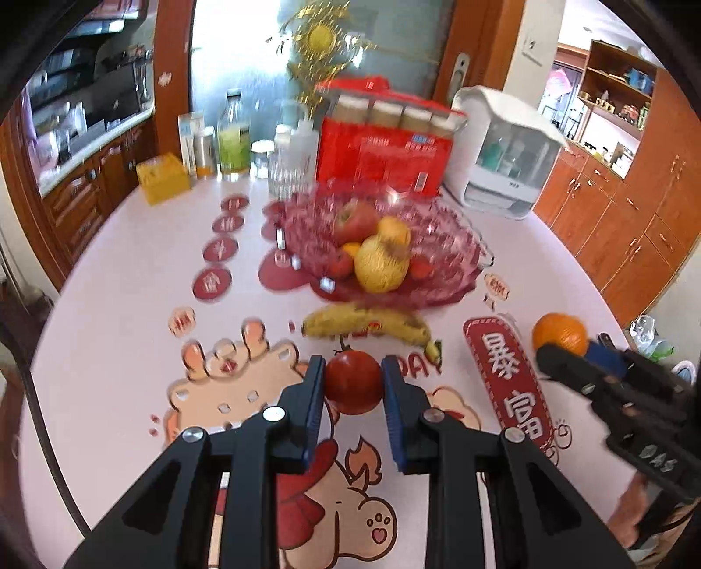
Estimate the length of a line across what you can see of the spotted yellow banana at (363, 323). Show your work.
True size ≈ 14.0 cm
Opposite edges: (305, 317), (430, 330)
Size in pixels = sqrt((430 - 305)^2 + (330 - 317)^2) = 126 px
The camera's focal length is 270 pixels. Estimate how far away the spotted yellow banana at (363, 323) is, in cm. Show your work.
Distance = focal length * true size / size in pixels = 270 * 14.0 / 126 = 30.0 cm
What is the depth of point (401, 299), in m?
0.26
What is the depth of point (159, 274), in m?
0.32
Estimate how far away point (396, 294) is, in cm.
33.4
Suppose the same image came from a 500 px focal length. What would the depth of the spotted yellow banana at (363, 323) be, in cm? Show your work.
Distance = focal length * true size / size in pixels = 500 * 14.0 / 126 = 55.6 cm
